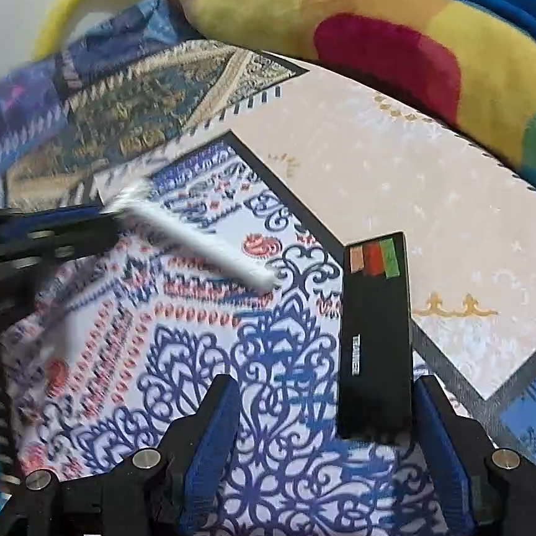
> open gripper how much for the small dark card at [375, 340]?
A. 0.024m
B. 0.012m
A
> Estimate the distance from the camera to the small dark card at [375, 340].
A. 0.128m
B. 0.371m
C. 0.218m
A
